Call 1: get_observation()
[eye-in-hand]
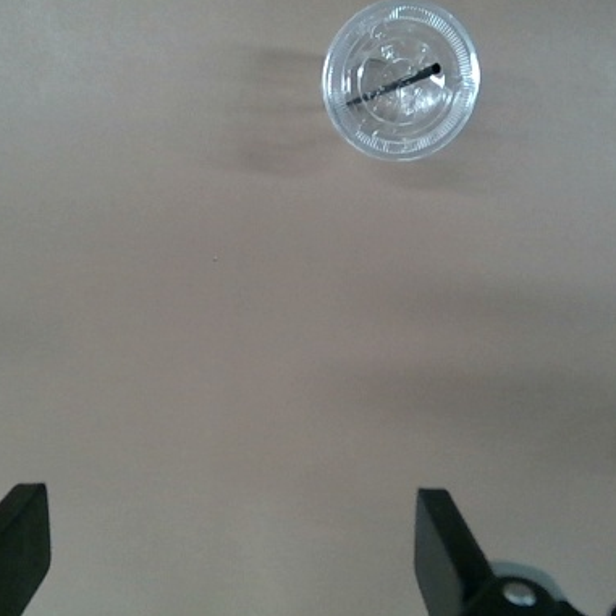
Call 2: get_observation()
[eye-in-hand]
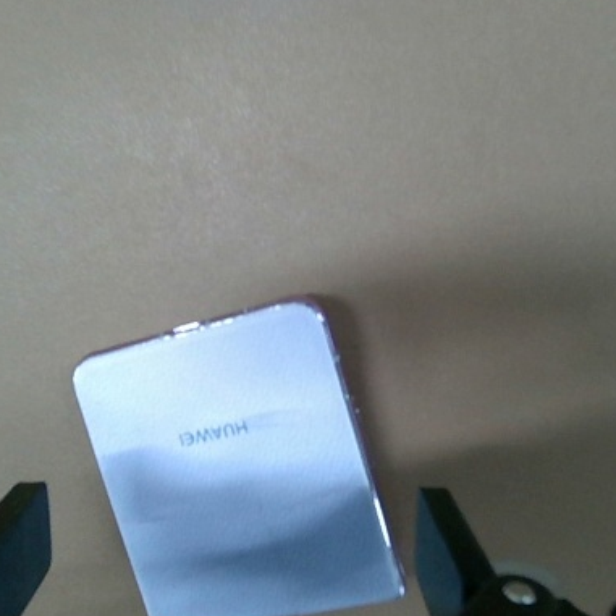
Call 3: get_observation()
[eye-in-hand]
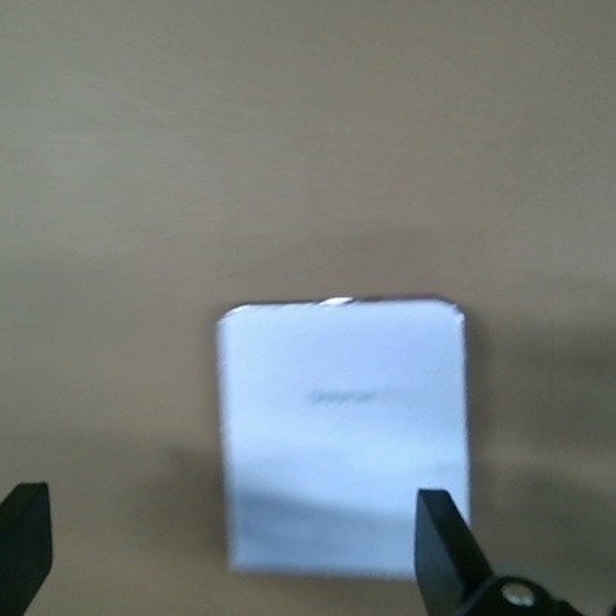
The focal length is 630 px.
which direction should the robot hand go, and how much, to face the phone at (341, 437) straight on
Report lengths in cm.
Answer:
right: 3.1 cm; up: 0.1 cm
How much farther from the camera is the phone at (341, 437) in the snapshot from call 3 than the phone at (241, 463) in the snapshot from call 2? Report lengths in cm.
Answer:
3.5 cm
